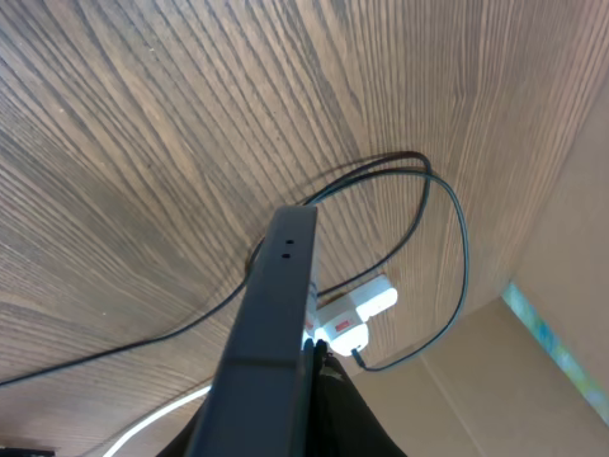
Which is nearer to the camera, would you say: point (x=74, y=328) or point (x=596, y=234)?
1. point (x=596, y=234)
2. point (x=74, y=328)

2.

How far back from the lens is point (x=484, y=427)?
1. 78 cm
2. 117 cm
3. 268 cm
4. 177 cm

1.

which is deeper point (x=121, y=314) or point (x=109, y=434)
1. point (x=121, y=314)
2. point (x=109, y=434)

2.

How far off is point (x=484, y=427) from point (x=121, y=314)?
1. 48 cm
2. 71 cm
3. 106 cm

2.

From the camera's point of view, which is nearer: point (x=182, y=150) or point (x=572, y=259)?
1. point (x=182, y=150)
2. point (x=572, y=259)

1.

